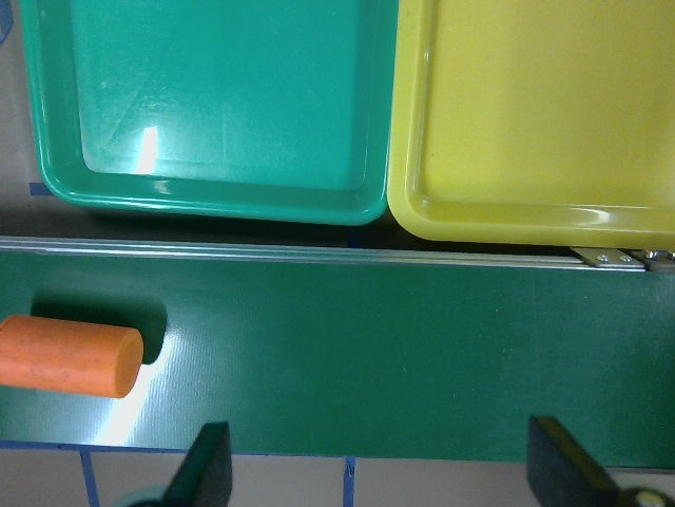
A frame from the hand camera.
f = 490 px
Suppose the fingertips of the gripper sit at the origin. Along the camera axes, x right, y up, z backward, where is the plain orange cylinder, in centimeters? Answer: (-18.0, -0.6, -14.2)
